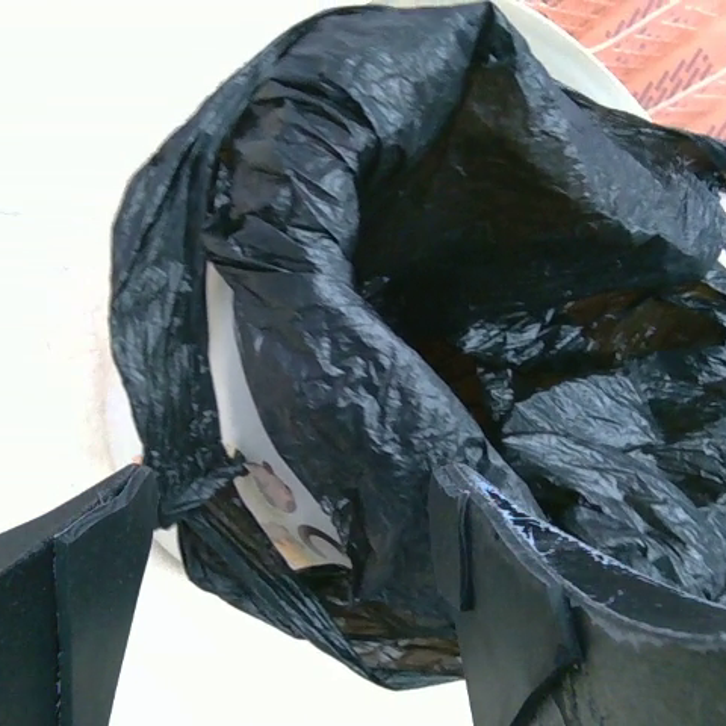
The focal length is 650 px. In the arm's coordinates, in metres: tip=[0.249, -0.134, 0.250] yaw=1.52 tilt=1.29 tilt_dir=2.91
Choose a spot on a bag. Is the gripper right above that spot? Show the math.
Bag: at (403, 109)
Where the gripper would land: (71, 570)
Error right in the picture: about 0.014 m
Error up in the picture: about 0.097 m
Picture right, in the arm's axes = (cos(yaw), sin(yaw)) = (cos(1.52), sin(1.52)) = (0.051, 0.999)
Picture up, in the arm's axes = (-sin(yaw), cos(yaw)) = (-0.999, 0.051)
Move = error right * picture right + error up * picture up = 0.014 * (0.051, 0.999) + 0.097 * (-0.999, 0.051) = (-0.096, 0.019) m
New position = tip + move = (0.249, -0.134) + (-0.096, 0.019) = (0.153, -0.115) m
Length of the move = sqrt((-0.096)^2 + 0.019^2) = 0.098 m
Lined up (within 0.02 m)? 0.098 >= 0.02, so no
